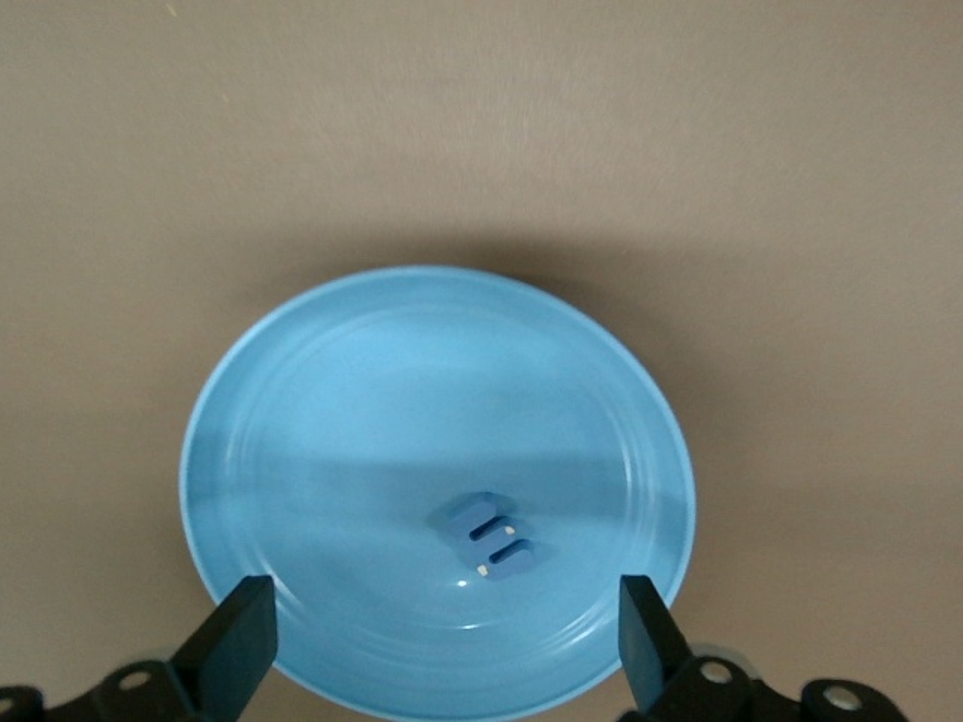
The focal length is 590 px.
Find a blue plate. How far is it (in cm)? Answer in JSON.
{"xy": [345, 391], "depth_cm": 23.1}
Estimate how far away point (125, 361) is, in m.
0.24
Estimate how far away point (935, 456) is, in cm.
23.9
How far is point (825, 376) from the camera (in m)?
0.23
